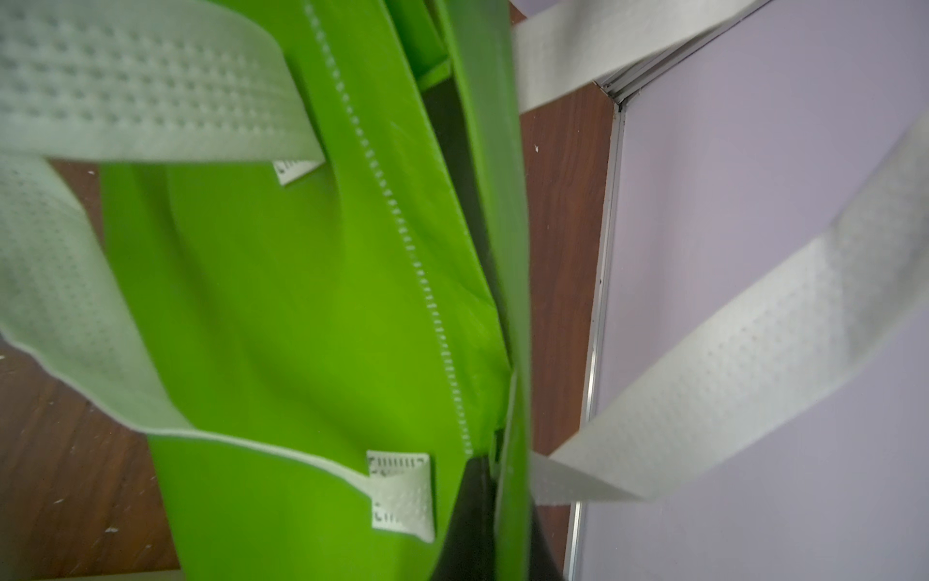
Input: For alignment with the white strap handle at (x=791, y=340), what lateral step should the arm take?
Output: right 6.5 centimeters
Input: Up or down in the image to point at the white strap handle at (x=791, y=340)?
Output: up
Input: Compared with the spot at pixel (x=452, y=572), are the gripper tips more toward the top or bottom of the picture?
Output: top
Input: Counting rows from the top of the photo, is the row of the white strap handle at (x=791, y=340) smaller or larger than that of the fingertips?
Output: smaller
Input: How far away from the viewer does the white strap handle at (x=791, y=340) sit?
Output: around 6.7 centimeters
